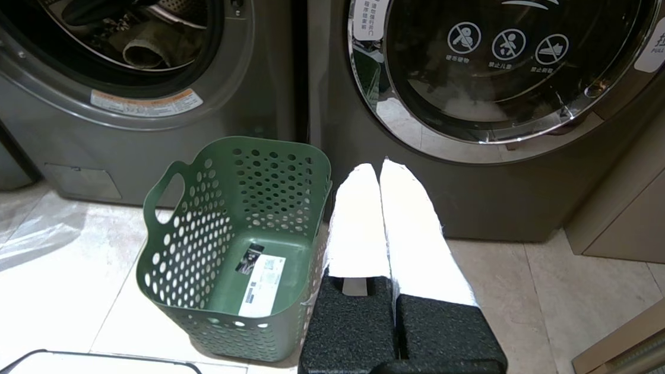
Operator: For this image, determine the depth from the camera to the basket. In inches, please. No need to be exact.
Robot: 39
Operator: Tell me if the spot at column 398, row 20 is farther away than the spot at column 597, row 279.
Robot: no
